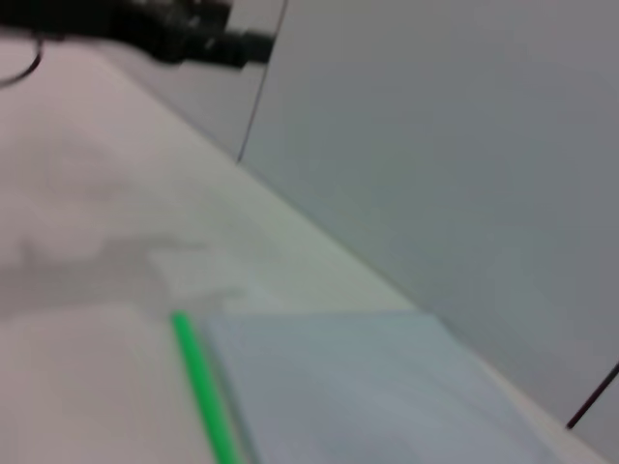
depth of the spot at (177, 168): 605 mm
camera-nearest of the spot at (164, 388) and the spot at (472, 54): The spot at (164, 388)
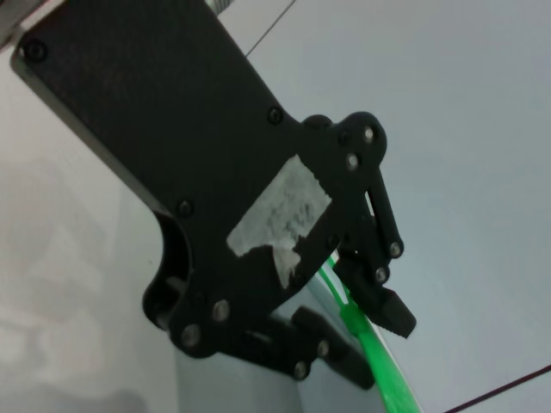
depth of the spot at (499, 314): 421 mm
